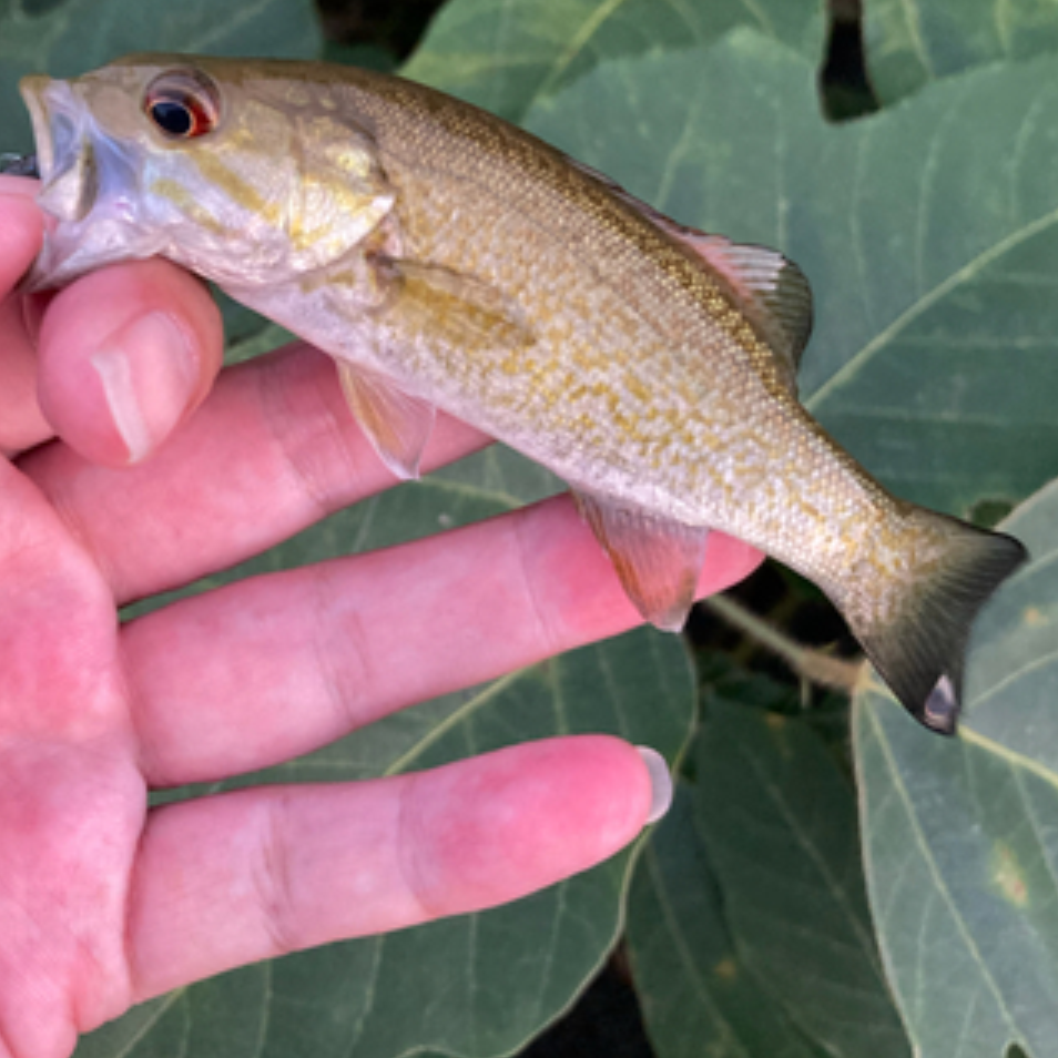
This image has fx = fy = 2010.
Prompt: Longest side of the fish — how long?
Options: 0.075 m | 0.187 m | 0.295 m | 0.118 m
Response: 0.118 m

